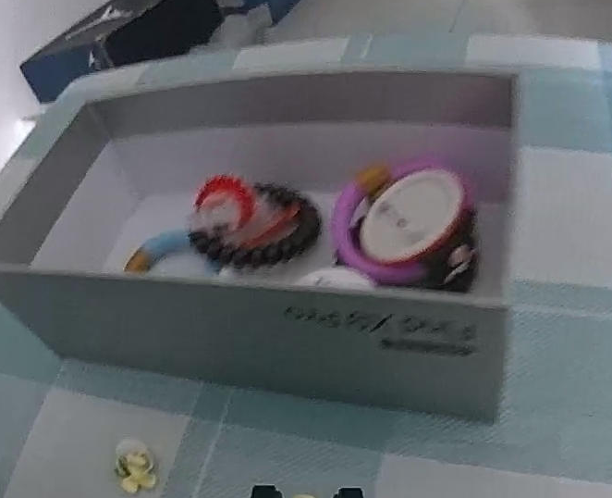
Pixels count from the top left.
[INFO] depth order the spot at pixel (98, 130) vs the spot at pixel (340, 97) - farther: spot at pixel (98, 130)
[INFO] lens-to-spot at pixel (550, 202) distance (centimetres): 21.6
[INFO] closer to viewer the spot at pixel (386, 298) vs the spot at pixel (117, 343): spot at pixel (386, 298)
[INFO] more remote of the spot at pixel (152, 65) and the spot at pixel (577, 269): spot at pixel (152, 65)
